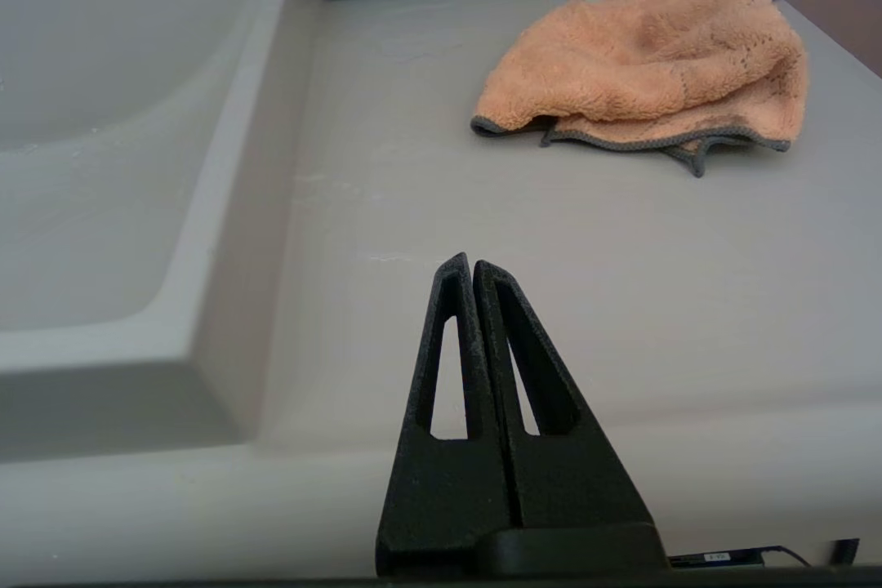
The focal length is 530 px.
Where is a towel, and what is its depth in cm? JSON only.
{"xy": [670, 76], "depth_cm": 28.0}
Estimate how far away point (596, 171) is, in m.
0.28
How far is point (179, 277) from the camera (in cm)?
18.3
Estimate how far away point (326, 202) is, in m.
0.27
